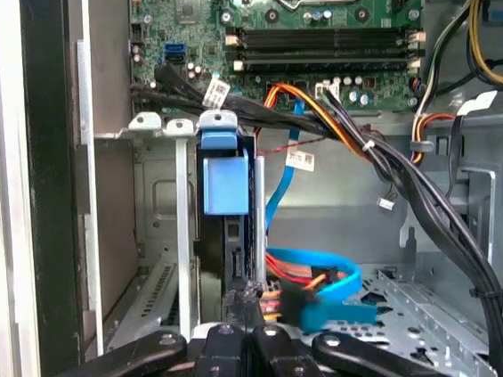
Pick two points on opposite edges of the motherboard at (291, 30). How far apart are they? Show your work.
Real span ≈ 23.5 cm
Endpoints: (131, 30), (420, 30)
Apparent span = 420 - 131 = 289 px
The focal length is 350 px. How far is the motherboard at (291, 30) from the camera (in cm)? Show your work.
Distance = focal length · real span / apparent span = 350 · 23.5 / 289 = 28.5 cm
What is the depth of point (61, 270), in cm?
15.3
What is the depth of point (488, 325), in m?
0.193
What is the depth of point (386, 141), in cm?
30.9
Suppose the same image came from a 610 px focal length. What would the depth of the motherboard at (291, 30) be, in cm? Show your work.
Distance = focal length · real span / apparent span = 610 · 23.5 / 289 = 49.6 cm
